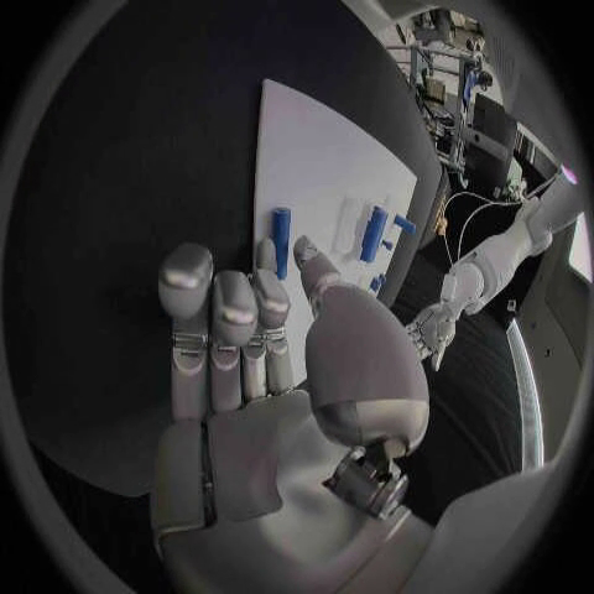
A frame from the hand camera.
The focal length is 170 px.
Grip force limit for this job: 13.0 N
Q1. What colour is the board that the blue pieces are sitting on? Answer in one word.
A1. White

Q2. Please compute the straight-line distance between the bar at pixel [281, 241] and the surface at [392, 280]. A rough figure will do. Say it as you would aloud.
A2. twenty-two inches

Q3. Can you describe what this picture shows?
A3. A fisheye view shows a grey robotic hand over a dark table, near a pale board with several blue pieces, with another robotic hand and arm to the right and equipment in the background.

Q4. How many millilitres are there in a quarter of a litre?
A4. There are 250 millilitres in a quarter of a litre.

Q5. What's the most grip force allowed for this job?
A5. 13.0 N

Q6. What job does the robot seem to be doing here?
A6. It seems to be reaching with its hand to pick up or handle one of the blue pieces.

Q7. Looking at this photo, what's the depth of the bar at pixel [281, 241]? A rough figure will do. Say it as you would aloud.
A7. five inches

